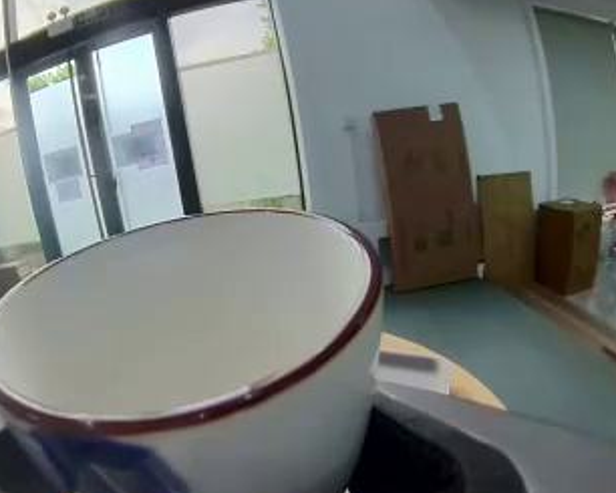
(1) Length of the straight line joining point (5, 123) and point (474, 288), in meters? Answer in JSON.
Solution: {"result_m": 4.399}
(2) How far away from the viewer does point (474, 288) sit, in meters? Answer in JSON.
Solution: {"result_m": 2.285}
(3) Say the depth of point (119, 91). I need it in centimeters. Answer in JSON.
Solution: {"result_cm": 207.2}
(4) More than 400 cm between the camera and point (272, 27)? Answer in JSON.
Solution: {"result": false}
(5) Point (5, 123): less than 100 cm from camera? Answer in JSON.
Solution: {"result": false}
